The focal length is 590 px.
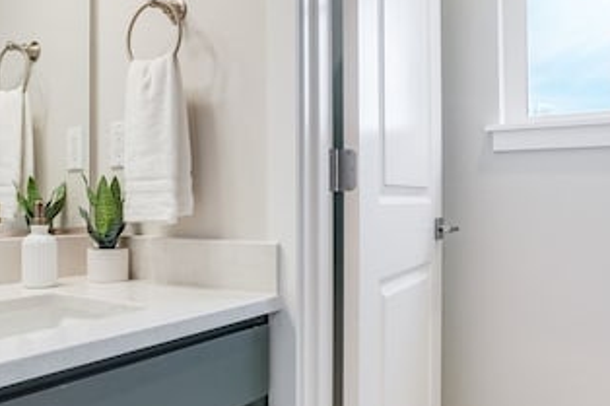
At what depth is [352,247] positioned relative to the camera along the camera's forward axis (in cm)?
124

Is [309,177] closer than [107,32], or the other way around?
[309,177]

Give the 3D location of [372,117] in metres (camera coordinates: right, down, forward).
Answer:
(0.14, -0.19, 1.30)

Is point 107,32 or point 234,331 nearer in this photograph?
point 234,331

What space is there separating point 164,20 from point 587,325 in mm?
1464

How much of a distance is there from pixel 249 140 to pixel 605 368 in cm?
127

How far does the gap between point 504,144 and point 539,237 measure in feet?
0.99

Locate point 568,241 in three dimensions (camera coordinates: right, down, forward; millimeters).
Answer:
(760, 113, 1846)

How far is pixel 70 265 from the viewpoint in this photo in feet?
4.59

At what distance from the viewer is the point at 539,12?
1942 mm

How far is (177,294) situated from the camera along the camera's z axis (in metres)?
1.16

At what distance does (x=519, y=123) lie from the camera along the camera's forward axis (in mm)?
1901

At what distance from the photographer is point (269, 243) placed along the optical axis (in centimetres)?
118

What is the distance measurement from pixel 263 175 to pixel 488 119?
100 cm

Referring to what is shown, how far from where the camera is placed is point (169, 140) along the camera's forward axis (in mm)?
1225

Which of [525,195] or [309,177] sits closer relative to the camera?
[309,177]

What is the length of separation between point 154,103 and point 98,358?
25.9 inches

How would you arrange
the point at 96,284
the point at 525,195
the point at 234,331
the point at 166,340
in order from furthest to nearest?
the point at 525,195
the point at 96,284
the point at 234,331
the point at 166,340

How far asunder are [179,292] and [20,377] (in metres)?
0.54

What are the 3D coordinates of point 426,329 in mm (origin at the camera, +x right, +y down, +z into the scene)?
(337, 361, 1746)

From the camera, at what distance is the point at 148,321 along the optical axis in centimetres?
86

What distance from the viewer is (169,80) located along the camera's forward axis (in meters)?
1.24

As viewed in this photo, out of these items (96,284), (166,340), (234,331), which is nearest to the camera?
(166,340)
